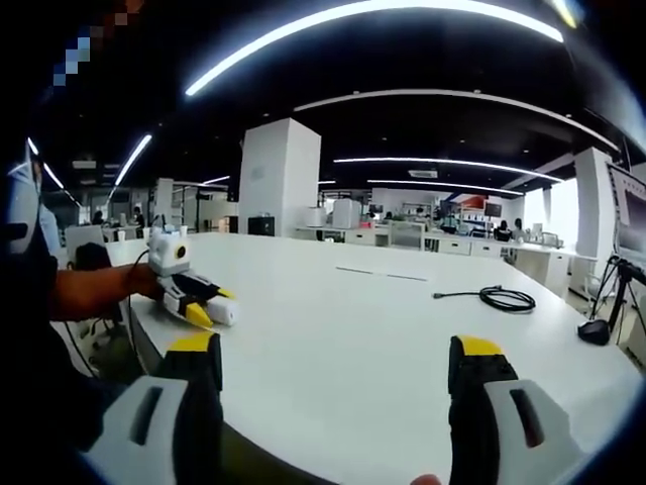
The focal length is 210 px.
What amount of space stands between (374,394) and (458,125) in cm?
408.8

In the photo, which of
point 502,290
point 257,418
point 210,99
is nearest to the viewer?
point 257,418

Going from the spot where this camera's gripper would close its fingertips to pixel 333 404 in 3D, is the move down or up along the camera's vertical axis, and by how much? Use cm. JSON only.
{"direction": "down", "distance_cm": 9.1}

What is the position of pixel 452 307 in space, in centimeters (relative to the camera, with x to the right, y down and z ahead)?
(24.4, 12.8, 37.7)

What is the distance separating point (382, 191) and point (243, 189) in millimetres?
3795

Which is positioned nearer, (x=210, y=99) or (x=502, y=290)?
(x=502, y=290)

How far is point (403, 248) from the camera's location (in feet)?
7.90

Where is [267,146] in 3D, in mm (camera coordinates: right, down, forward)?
(-1099, -1654, 3150)

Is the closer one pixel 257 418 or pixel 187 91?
pixel 257 418

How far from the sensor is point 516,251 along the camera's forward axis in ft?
7.12

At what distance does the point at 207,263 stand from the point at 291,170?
282.5 centimetres

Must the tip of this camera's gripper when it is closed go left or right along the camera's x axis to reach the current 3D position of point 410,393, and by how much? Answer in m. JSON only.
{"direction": "right", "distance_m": 0.065}

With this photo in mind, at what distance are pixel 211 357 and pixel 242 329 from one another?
0.787ft

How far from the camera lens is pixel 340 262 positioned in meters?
0.80

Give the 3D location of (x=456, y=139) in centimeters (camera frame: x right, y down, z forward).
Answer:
(247.0, -212.8, 339.4)

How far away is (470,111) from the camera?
7.527 ft

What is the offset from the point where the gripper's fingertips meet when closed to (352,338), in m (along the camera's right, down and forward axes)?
(0.015, 0.077, 0.153)

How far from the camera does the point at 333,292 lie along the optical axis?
0.47m

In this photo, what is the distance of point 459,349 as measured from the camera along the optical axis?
85 mm

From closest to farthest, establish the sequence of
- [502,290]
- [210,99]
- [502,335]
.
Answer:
[502,335]
[502,290]
[210,99]

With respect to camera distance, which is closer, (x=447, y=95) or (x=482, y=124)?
(x=447, y=95)

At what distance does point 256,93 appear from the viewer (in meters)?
2.36

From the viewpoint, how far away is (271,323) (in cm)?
31.0

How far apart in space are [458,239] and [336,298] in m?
2.29

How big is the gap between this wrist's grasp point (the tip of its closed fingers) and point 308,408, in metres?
0.10

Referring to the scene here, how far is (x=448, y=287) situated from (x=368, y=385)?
0.42 meters

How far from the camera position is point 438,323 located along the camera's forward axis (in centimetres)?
31.5
